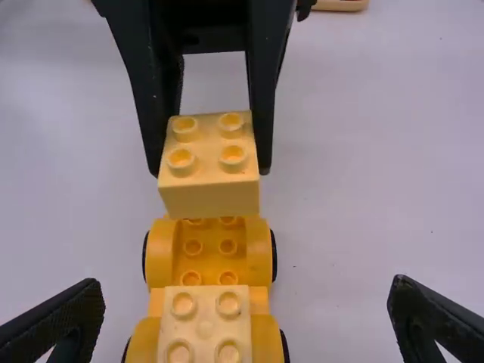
<question>Set the gripper width for the studded yellow block at 209,169: how wide is it?</question>
<answer>3.1 cm.</answer>
<question>From where this photo was taken, how far away is the studded yellow block at 209,169?</question>
<answer>9.4 cm.</answer>
